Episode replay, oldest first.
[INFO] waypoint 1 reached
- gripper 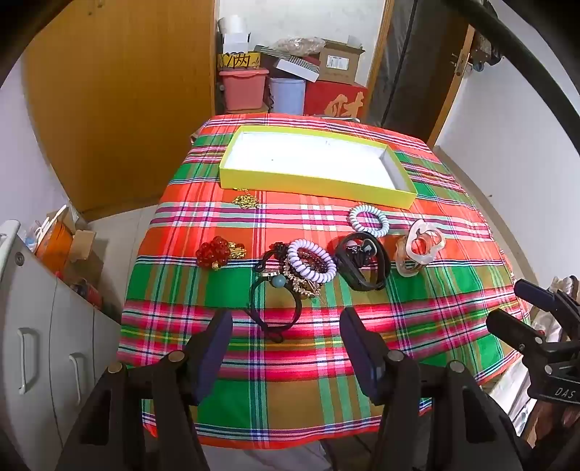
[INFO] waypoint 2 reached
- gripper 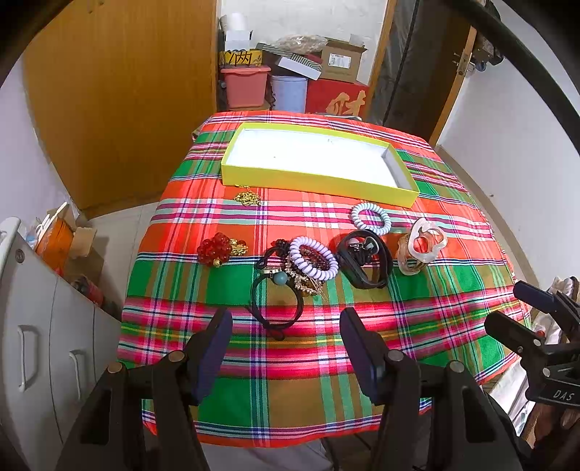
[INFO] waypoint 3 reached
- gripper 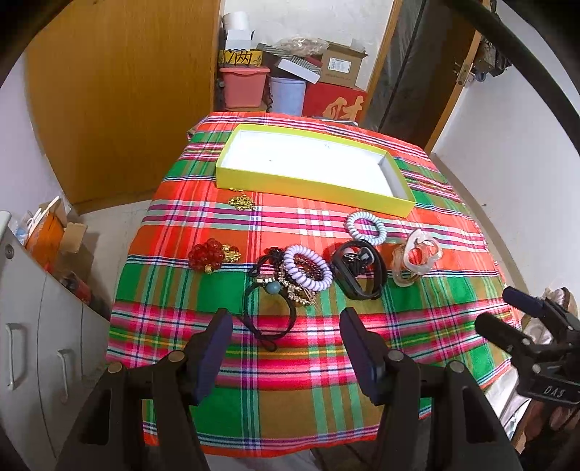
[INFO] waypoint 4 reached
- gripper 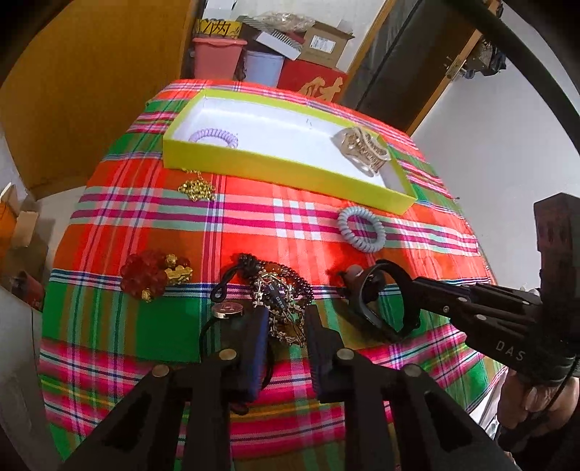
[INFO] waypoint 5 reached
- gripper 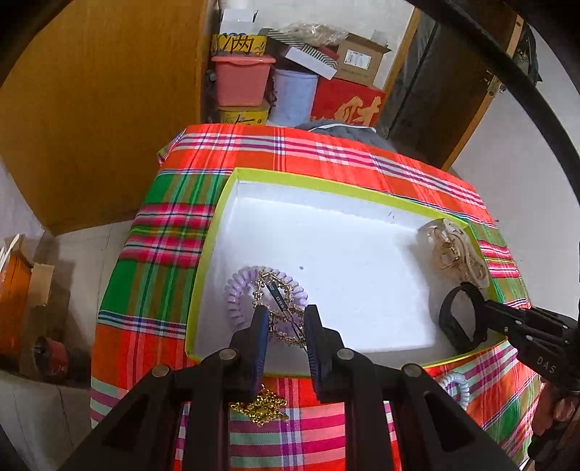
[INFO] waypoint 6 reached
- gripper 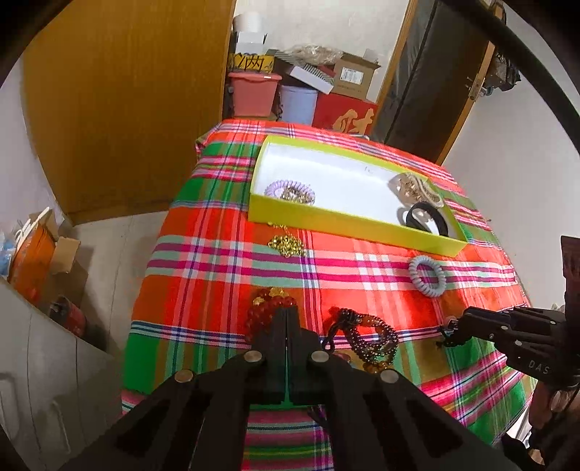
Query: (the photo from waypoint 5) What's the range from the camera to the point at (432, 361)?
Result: ~14.2 centimetres
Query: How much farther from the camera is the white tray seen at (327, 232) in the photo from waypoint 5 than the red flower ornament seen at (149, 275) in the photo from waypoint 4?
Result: 7.8 centimetres
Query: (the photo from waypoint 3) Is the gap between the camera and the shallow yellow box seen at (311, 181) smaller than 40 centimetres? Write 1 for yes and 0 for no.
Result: 1
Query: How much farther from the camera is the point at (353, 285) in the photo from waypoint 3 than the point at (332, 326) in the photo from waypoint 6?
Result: 4.5 centimetres
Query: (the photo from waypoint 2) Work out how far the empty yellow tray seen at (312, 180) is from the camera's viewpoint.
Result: ~27.1 centimetres
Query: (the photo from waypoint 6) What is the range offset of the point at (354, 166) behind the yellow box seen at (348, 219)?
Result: ~10.8 centimetres
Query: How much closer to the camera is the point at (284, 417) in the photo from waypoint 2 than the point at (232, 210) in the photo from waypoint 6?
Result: 8.1 centimetres
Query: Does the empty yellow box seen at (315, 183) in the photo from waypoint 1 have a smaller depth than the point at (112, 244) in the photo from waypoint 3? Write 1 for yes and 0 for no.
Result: 1
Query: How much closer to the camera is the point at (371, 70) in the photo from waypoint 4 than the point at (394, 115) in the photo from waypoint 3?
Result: 32.5 centimetres
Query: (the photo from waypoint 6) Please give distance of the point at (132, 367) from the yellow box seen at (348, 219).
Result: ~22.2 centimetres
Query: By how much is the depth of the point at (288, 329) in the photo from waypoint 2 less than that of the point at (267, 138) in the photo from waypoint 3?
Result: 16.9 centimetres
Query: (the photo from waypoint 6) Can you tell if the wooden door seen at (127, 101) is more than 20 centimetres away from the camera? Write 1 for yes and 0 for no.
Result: 1
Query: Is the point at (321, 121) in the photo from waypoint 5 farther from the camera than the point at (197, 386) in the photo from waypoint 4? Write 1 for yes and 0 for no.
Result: 1
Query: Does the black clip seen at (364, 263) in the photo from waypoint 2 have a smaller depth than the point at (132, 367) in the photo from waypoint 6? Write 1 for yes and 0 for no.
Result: 0
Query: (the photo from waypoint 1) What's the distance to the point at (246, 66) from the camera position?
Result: ~71.2 centimetres
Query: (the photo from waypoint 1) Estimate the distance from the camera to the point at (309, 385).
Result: ~16.0 centimetres
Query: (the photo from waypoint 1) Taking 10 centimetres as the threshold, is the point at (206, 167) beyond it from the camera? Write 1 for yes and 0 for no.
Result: 1
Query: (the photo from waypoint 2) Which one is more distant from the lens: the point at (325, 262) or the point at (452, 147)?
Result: the point at (452, 147)
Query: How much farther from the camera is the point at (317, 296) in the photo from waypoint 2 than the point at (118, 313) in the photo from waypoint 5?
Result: 8.5 centimetres
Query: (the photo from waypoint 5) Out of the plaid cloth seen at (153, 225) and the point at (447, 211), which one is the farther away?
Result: the point at (447, 211)
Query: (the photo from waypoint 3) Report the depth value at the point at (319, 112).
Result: ~107.8 centimetres
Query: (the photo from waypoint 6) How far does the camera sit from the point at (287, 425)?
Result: ~11.4 centimetres
